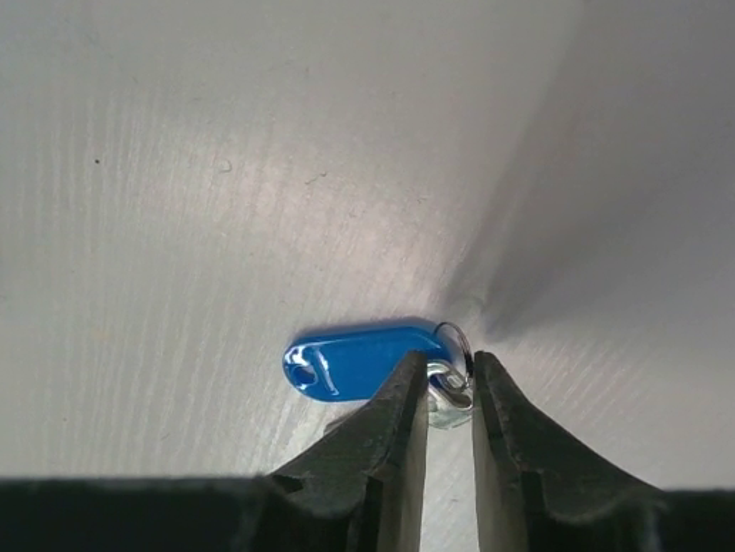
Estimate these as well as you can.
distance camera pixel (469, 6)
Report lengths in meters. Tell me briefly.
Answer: From the viewpoint of this photo, pixel (469, 6) is 0.120 m away.
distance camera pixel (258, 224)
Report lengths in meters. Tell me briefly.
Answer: From the viewpoint of this photo, pixel (258, 224) is 0.160 m away.
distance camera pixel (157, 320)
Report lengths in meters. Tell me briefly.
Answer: From the viewpoint of this photo, pixel (157, 320) is 0.187 m away.
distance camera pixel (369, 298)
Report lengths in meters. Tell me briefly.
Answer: From the viewpoint of this photo, pixel (369, 298) is 0.161 m away.
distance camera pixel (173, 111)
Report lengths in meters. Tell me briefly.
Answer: From the viewpoint of this photo, pixel (173, 111) is 0.151 m away.
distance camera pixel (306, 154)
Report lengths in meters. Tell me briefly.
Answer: From the viewpoint of this photo, pixel (306, 154) is 0.146 m away.
